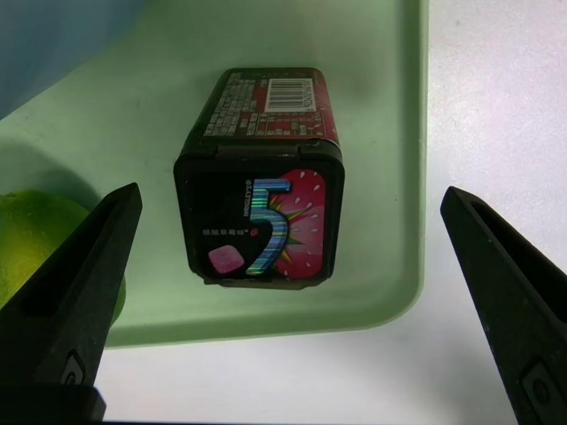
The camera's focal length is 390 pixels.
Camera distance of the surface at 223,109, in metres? around 0.110 m
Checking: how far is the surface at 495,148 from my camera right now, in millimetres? around 176 mm
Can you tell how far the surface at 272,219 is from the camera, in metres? around 0.101 m
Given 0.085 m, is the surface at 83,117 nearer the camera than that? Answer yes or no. no
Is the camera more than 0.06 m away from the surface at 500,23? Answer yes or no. yes
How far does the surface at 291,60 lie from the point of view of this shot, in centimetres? around 15.5 cm
